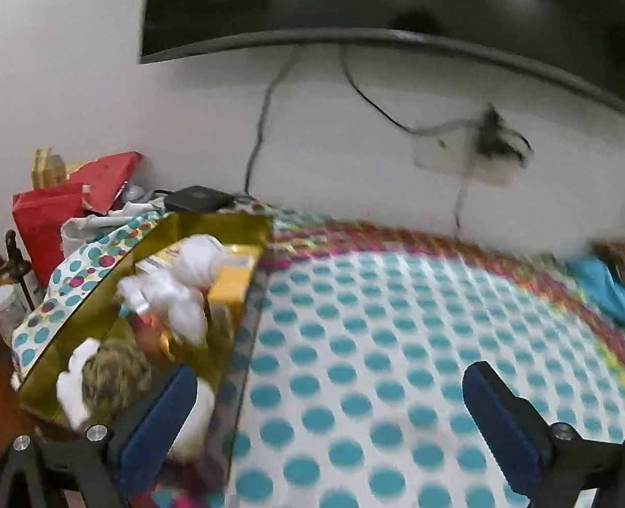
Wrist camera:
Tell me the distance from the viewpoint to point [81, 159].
71.5 cm
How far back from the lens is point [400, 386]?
23.8 cm
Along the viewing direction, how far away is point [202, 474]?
14.1 cm
